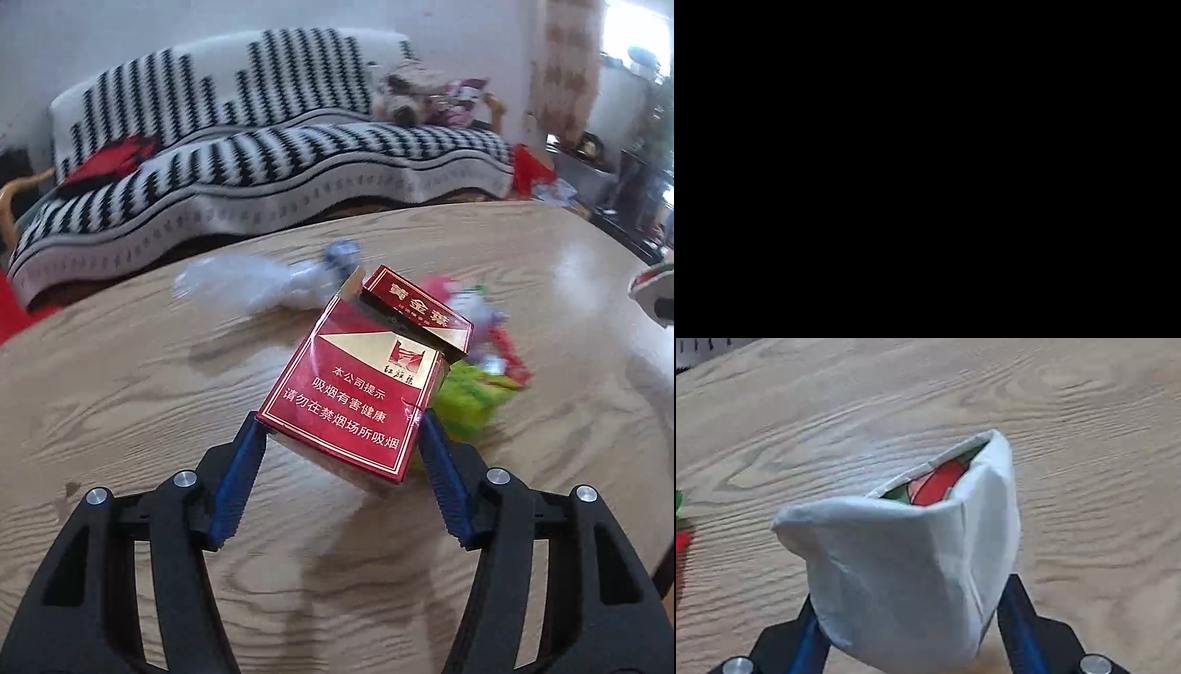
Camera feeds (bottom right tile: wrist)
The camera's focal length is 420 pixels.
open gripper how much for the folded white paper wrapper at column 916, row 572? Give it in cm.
I'd put it at 5.5 cm.

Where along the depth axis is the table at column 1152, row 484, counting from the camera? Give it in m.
It's 0.219 m away.

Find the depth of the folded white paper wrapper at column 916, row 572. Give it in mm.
Estimated at 89 mm.

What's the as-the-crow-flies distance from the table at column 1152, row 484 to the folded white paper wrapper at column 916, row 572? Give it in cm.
It comes to 19.2 cm.

